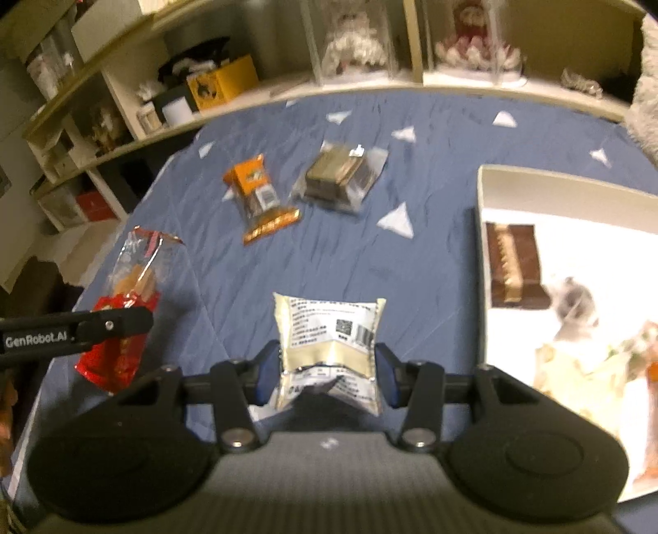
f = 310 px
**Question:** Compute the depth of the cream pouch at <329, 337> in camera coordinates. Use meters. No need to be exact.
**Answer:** about 0.13 m

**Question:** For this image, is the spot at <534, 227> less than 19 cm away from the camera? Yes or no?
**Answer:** no

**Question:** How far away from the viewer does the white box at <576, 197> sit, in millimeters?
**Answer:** about 226 mm

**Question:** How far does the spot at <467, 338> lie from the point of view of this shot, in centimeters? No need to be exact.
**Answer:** about 21 cm

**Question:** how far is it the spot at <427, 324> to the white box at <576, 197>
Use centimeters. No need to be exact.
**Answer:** about 21 cm

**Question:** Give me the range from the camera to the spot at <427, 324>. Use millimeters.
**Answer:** about 226 mm

